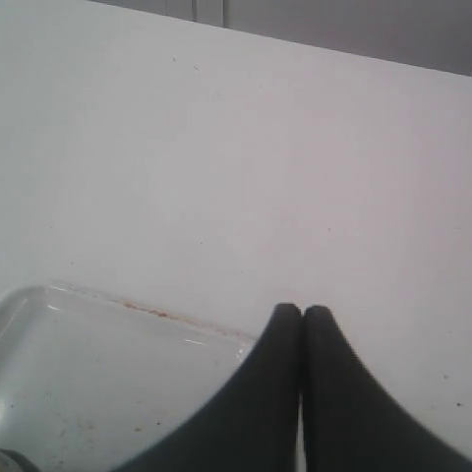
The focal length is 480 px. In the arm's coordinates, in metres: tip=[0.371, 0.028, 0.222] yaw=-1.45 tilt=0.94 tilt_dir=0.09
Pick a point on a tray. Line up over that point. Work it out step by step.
Tray: pixel (79, 365)
Where the gripper would land: (275, 460)
Error right in the image: about -0.130 m
Error up in the image: about 0.054 m
Image right, in the arm's axes = (cos(yaw), sin(yaw)) = (cos(-1.45), sin(-1.45)) = (0.121, -0.993)
Image up, in the arm's axes = (-sin(yaw), cos(yaw)) = (0.993, 0.121)
Move = error right * image right + error up * image up = -0.130 * (0.121, -0.993) + 0.054 * (0.993, 0.121) = (0.038, 0.136) m
New position = tip + move = (0.371, 0.028) + (0.038, 0.136) = (0.409, 0.164) m
Distance to move = sqrt(0.038^2 + 0.136^2) = 0.141 m
Lined up before moving (within 0.02 m)? 0.141 >= 0.02, so no
